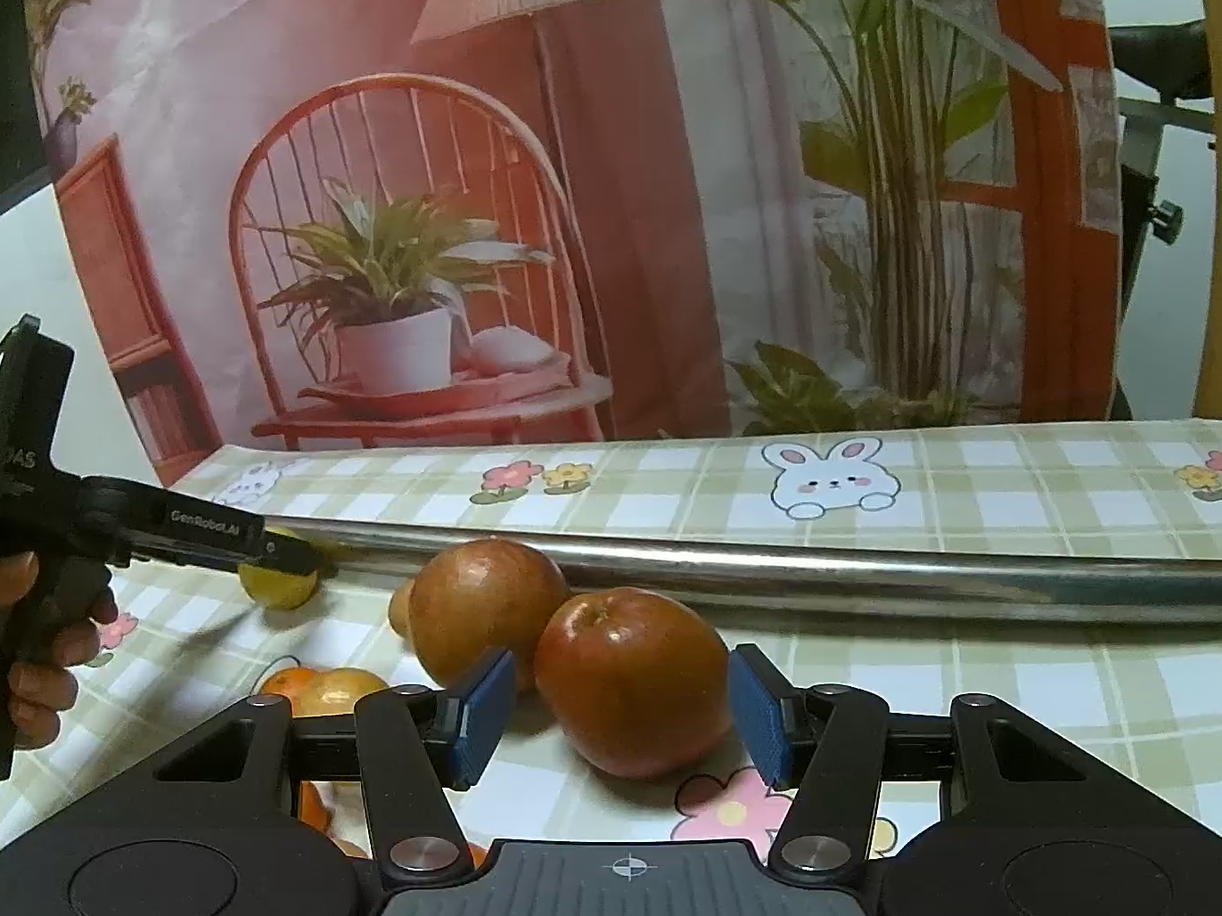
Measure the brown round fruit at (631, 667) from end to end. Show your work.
True span ~ 6.6 cm
Endpoints: (587, 594), (690, 763)
Span in the image = sqrt((690 - 587)**2 + (763 - 594)**2) = 198 px
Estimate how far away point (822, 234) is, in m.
0.53
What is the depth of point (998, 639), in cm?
23.4
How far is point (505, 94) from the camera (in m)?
0.50
